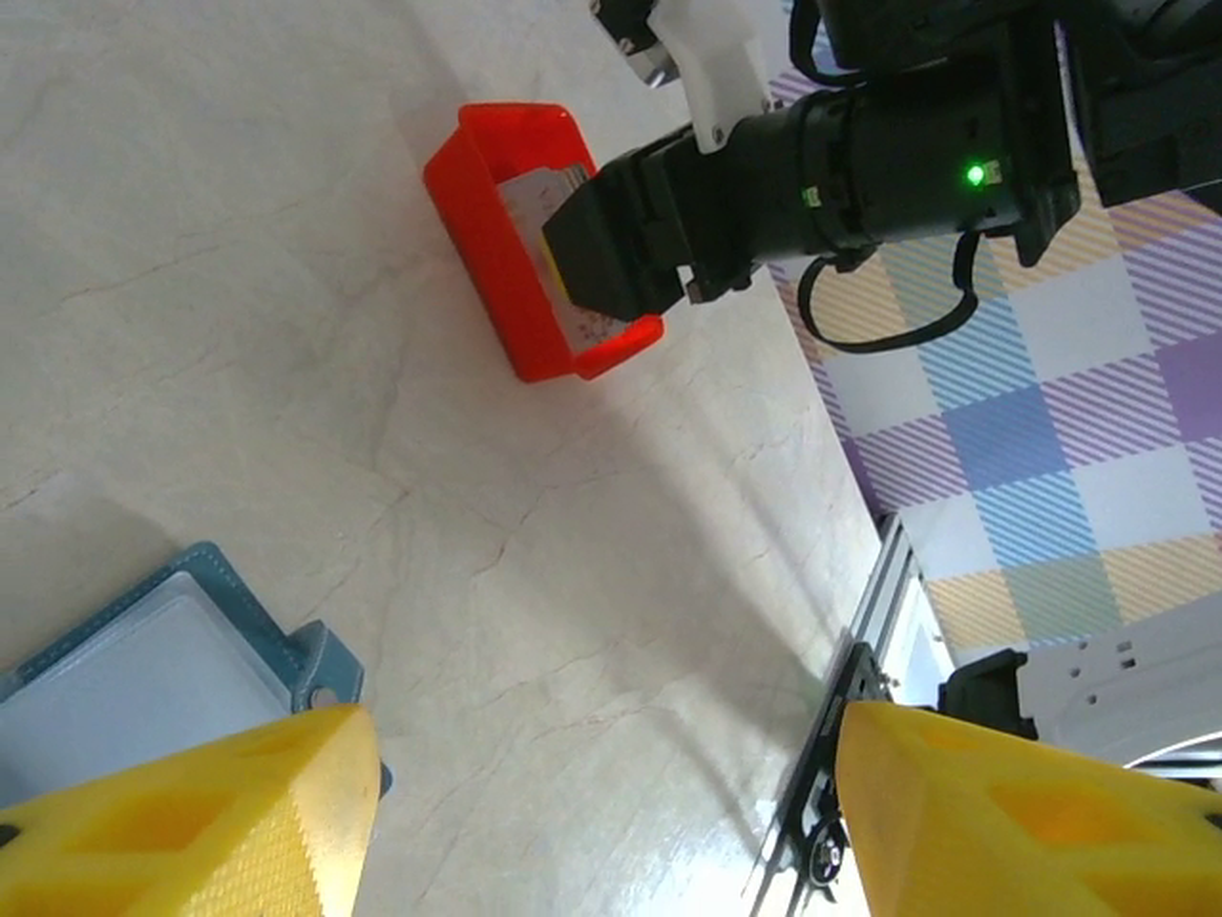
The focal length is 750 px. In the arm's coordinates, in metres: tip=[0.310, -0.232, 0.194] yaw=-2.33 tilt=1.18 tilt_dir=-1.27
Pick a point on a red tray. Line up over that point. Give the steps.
Red tray: pixel (503, 142)
Where the gripper would land: (88, 798)
Offset right in the picture ≈ 0.085 m
Offset up in the picture ≈ 0.291 m
Picture right, in the arm's axes = (cos(yaw), sin(yaw)) = (cos(-2.33), sin(-2.33)) = (-0.688, -0.725)
Picture up, in the arm's axes = (-sin(yaw), cos(yaw)) = (0.725, -0.688)
Move = offset right * picture right + offset up * picture up = 0.085 * (-0.688, -0.725) + 0.291 * (0.725, -0.688) = (0.152, -0.262) m
Target = tip + move = (0.310, -0.232) + (0.152, -0.262) = (0.462, -0.494) m
Length of the move = sqrt(0.152^2 + (-0.262)^2) = 0.303 m
Lined up to begin with (within 0.02 m)? 0.303 >= 0.02, so no
